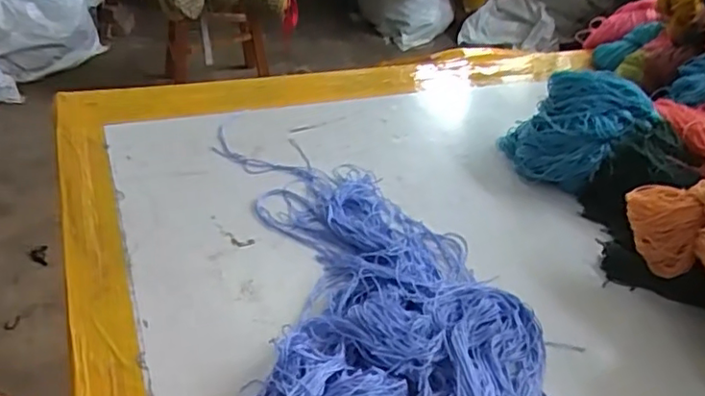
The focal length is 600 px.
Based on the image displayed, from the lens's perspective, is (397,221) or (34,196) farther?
(34,196)

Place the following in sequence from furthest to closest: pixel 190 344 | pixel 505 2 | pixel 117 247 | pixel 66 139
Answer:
pixel 505 2, pixel 66 139, pixel 117 247, pixel 190 344

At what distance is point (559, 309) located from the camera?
530 mm

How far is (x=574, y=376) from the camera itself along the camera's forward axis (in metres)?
0.475

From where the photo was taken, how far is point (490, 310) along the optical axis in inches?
18.86

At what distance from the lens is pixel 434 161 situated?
698 millimetres

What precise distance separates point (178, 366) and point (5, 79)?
5.635 ft

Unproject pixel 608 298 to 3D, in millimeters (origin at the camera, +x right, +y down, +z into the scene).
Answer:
(233, 92, 550)

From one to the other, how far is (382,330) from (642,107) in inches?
16.33

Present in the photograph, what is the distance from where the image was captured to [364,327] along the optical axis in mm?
451

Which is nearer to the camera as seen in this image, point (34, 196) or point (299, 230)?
point (299, 230)

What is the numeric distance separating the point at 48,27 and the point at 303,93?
1.529 m

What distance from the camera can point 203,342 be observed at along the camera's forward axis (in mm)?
466

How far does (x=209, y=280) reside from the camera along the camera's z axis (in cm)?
51.3

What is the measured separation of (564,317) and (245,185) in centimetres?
33.0

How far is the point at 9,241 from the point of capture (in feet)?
4.613

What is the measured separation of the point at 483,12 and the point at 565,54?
172.2 centimetres

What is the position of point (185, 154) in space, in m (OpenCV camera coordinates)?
(-0.178, -0.047, 0.643)

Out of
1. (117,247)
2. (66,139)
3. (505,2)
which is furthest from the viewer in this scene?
(505,2)

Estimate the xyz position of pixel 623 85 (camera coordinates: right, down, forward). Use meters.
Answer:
(0.295, -0.123, 0.656)

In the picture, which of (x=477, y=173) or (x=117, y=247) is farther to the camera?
(x=477, y=173)

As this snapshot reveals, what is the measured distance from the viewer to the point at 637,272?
0.565 meters

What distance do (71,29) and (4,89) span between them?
0.301 m
